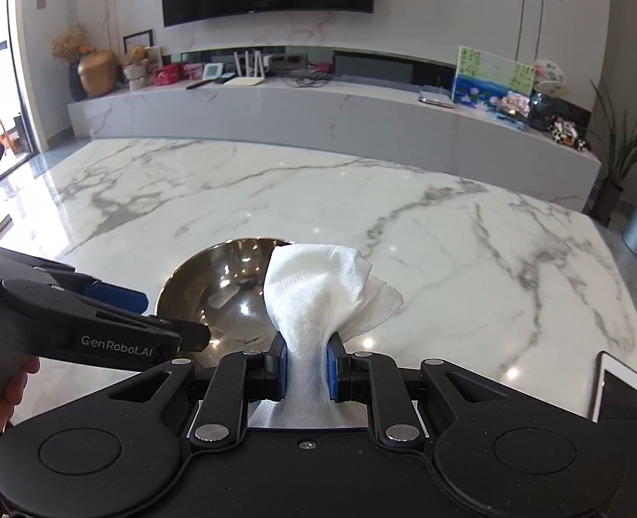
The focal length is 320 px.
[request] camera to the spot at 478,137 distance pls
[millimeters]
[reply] 1233mm
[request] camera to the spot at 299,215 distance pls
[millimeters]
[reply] 412mm
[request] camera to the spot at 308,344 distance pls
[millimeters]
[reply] 128mm
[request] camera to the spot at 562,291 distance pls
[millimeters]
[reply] 320mm
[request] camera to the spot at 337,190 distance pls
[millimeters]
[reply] 459mm
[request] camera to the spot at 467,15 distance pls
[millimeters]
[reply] 1075mm
